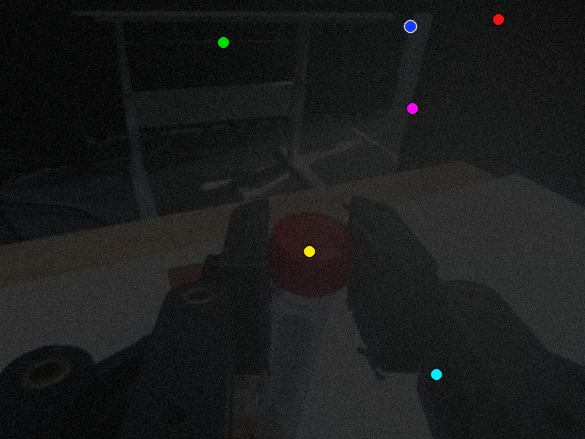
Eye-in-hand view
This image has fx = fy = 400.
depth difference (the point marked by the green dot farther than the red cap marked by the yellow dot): 183cm.
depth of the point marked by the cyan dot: 7cm.
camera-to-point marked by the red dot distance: 129cm.
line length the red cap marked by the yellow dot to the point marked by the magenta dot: 158cm.
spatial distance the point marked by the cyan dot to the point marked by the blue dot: 271cm.
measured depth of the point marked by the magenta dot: 154cm.
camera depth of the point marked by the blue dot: 241cm.
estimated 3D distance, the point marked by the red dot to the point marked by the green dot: 119cm.
